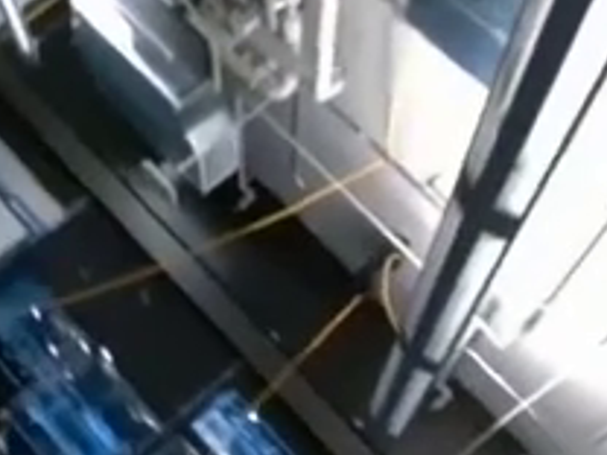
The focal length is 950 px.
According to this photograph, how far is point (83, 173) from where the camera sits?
5143mm

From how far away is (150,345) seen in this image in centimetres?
488.7

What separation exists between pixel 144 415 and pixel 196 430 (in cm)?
28.1

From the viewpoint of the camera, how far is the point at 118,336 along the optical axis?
488.5cm

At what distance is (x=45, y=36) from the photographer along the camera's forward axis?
5.33 m

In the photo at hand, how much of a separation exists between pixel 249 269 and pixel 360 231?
2.057 feet

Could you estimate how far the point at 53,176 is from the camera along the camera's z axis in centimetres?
515.4

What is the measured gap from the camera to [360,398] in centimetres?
489.0

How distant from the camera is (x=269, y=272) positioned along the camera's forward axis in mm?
5071

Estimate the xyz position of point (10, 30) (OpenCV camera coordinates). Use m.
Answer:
(-1.648, -1.097, 5.273)

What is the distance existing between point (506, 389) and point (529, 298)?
0.78m

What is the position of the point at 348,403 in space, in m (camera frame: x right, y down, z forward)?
(0.220, 0.912, 4.872)

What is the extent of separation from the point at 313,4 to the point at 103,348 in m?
2.12

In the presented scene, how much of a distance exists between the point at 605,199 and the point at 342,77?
129.6 centimetres

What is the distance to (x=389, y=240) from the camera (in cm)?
475.0

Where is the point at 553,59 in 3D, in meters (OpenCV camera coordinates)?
(0.529, -0.355, 2.209)

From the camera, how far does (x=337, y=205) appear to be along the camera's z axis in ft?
16.04
